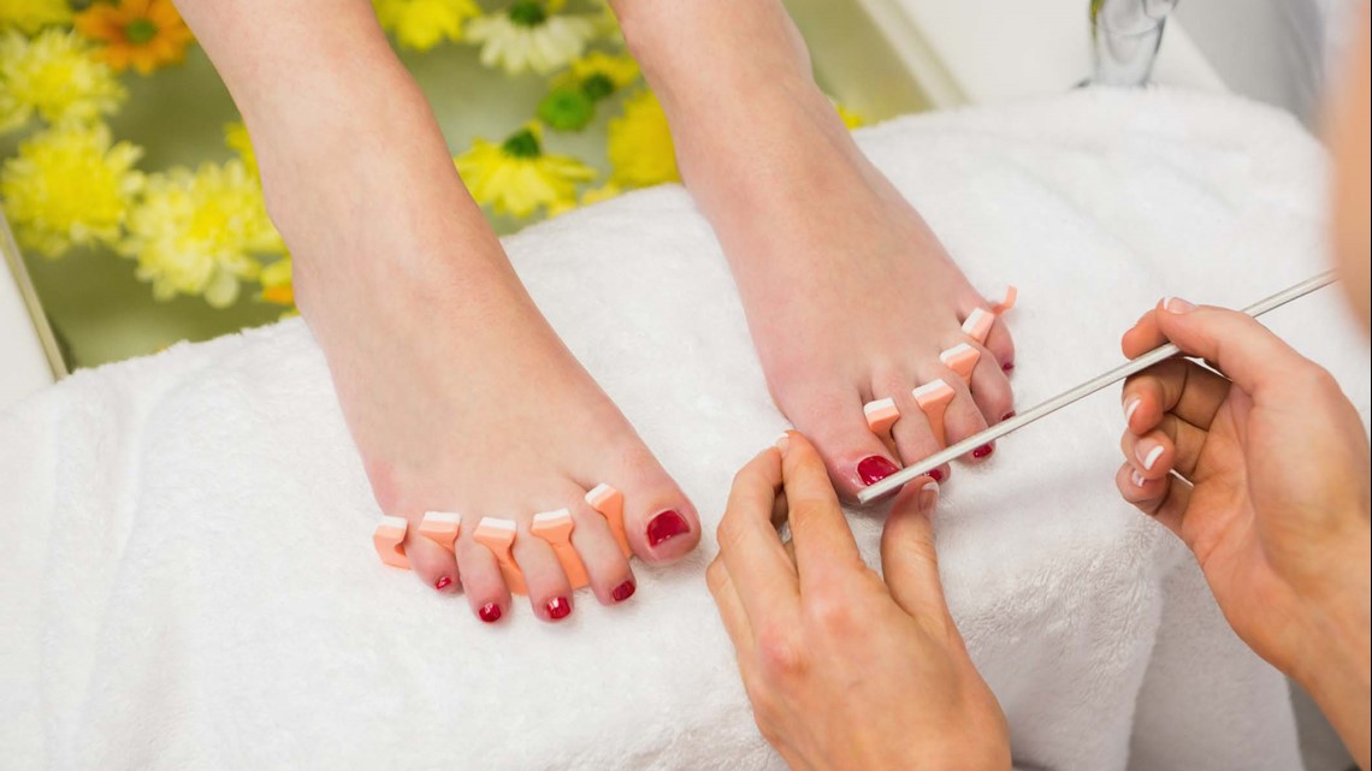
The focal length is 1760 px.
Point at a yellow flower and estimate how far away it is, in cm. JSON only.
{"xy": [201, 232], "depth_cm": 63.0}
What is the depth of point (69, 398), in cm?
48.6
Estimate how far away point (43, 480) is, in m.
0.48
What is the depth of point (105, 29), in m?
0.66
